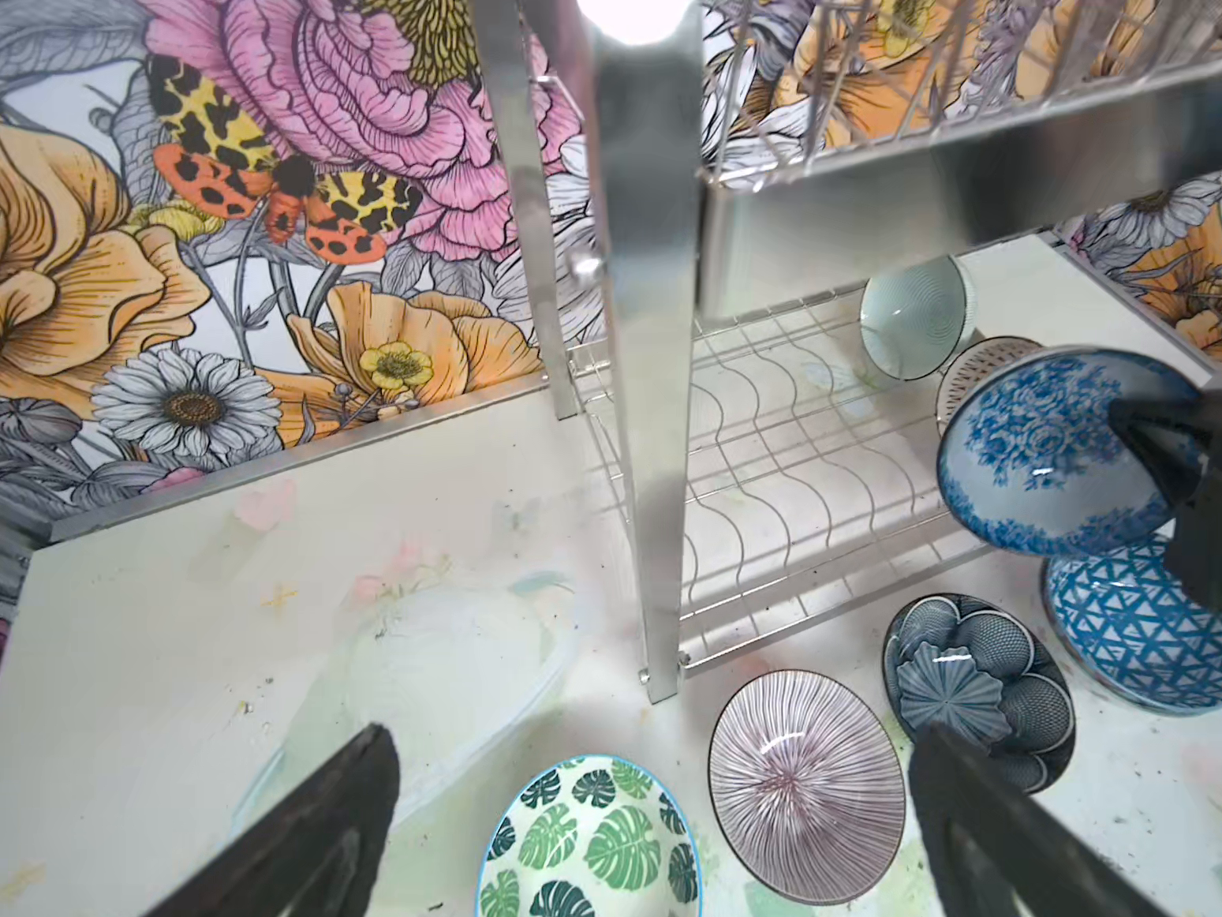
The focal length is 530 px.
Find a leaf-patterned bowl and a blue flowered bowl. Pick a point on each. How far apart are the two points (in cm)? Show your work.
Leaf-patterned bowl: pixel (590, 862), depth ≈ 33.4 cm
Blue flowered bowl: pixel (1048, 484), depth ≈ 30.9 cm
Difference in the image plane ≈ 35.1 cm
Depth difference = 33.4 − 30.9 = 2.5 cm
Total distance = √(difference in the image plane² + depth difference²) = √(35.1² + 2.5²) = 35.2 cm
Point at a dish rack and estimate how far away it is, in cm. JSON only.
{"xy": [768, 451], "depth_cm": 50.4}
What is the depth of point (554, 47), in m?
0.096
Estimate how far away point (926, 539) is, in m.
0.452
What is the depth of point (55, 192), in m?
0.331
